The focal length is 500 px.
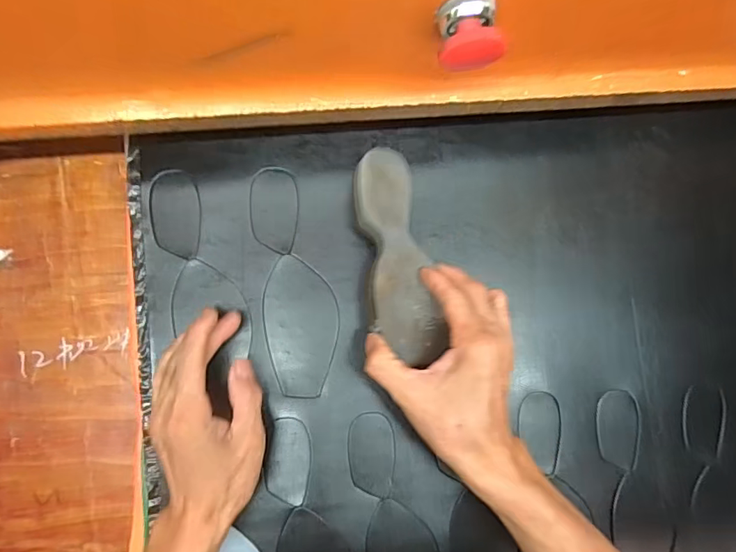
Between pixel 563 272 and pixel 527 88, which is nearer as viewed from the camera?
pixel 527 88

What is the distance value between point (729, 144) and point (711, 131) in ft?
0.08

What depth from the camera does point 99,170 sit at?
18.72 inches

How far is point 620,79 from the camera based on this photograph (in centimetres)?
39.1

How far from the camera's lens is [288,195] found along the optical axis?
0.44m

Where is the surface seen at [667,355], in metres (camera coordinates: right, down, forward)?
(0.285, 0.076, 0.459)

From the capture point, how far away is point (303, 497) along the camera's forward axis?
406mm

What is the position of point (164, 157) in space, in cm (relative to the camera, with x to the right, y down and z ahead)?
(-17.0, -9.7, 43.1)

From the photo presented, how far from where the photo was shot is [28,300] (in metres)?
0.46

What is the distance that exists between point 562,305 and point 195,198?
33.9 centimetres

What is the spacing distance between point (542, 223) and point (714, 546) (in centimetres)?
34.7

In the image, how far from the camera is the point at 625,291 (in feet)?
1.53

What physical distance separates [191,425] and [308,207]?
205 mm

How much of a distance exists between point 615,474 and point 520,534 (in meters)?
0.15

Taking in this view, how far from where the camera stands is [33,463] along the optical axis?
43.7 centimetres

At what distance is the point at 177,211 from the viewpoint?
0.43 metres

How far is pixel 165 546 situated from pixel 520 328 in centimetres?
33.3

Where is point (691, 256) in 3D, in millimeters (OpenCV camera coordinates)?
(313, -17, 475)

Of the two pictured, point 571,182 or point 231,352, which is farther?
point 571,182

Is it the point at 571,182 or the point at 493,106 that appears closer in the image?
the point at 493,106

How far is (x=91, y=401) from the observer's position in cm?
45.1
